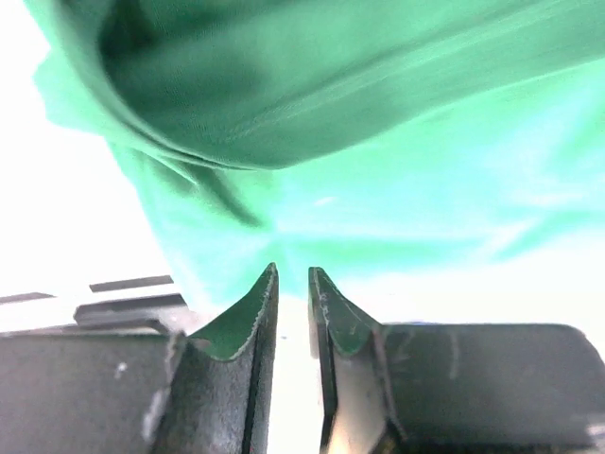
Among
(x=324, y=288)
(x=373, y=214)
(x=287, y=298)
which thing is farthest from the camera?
(x=287, y=298)

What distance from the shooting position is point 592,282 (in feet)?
0.804

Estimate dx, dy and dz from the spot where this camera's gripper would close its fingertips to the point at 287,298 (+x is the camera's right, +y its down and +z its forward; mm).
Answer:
(-7, 29, 102)

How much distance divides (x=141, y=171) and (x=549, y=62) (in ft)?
0.544

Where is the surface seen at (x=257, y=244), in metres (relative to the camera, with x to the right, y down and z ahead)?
(-0.026, 0.009, 0.208)

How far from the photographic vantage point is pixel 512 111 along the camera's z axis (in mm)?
149

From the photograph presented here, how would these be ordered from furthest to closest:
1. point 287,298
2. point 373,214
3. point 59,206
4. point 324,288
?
point 287,298 → point 59,206 → point 373,214 → point 324,288

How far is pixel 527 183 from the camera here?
0.174 meters

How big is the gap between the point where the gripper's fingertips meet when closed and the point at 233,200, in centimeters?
5.4

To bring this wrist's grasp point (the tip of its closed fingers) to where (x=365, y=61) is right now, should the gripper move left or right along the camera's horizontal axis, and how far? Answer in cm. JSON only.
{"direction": "right", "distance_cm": 2.5}

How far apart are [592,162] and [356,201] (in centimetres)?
10.5

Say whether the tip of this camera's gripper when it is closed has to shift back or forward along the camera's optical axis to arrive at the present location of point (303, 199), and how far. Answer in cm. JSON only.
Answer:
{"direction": "forward", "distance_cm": 3.6}

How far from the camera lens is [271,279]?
13.3 cm

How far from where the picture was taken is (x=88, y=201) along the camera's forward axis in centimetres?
20.8

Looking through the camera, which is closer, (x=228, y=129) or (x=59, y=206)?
(x=228, y=129)

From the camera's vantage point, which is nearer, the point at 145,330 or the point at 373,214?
the point at 373,214

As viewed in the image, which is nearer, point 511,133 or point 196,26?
point 196,26

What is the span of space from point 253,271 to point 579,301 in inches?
9.20

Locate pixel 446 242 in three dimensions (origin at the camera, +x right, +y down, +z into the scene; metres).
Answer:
(0.080, 0.008, 0.207)

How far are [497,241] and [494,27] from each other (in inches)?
4.66

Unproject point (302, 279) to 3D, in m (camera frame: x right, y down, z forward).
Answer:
(0.000, 0.032, 0.234)

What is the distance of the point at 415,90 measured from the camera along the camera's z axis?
137 mm

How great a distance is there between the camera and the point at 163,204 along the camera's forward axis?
6.80 inches

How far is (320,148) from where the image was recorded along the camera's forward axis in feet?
0.473

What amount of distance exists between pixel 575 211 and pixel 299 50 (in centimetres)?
16.3

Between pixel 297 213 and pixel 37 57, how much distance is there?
0.131 m

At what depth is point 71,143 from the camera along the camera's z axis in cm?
18.0
